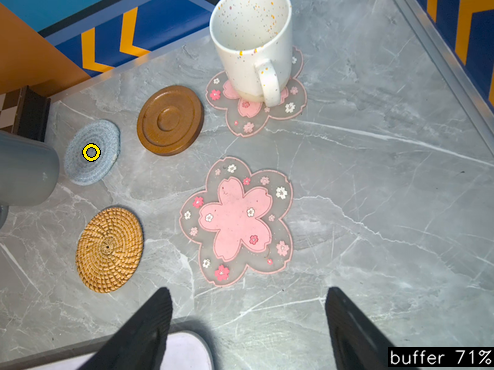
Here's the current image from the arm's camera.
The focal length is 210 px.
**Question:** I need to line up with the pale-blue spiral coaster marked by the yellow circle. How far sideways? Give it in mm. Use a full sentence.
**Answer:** Relative to the jaws, the side-to-side position of the pale-blue spiral coaster marked by the yellow circle is 261mm to the left.

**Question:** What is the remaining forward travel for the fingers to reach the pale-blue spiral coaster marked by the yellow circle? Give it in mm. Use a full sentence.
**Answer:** The fingertips would draw level with the pale-blue spiral coaster marked by the yellow circle after a forward move of 260mm.

